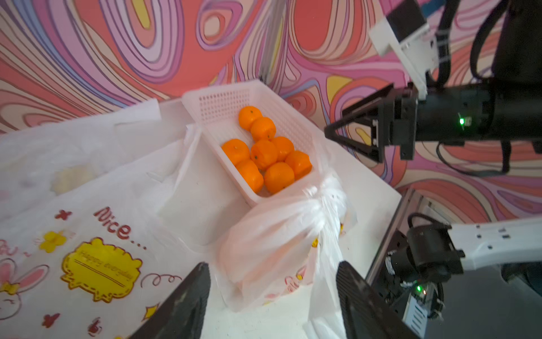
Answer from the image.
Relative to the jaws, the side-to-side position of the plastic bag @ (93, 267) is 28.3 centimeters to the left.
